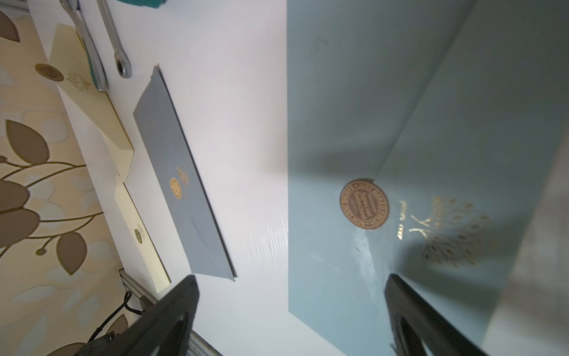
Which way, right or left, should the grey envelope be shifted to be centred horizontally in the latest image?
Right.
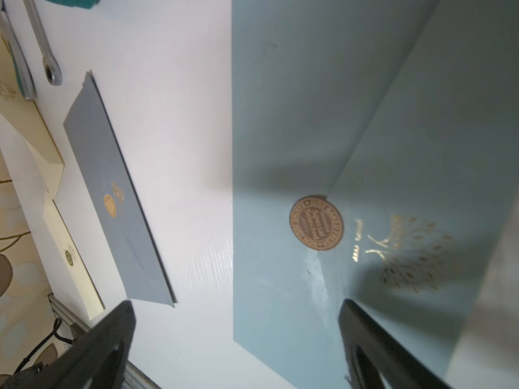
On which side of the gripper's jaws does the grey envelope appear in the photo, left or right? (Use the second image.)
Left.
